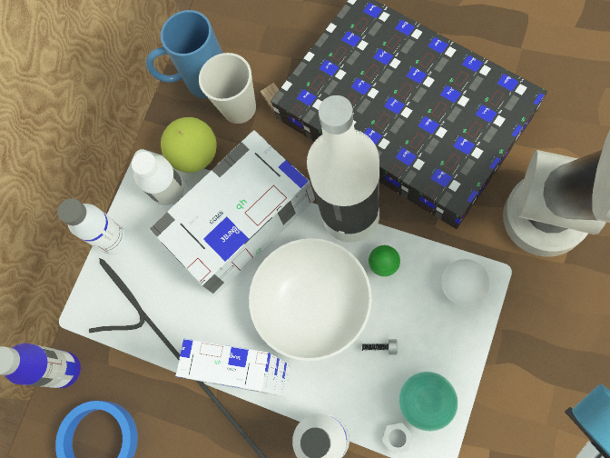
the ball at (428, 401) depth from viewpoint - 0.70 metres
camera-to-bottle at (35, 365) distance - 0.72 metres
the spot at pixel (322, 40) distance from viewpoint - 0.86 metres
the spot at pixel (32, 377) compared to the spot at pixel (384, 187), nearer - The spot at pixel (32, 377)
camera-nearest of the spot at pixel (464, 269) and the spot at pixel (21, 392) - The spot at pixel (464, 269)
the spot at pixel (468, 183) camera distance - 0.78 metres
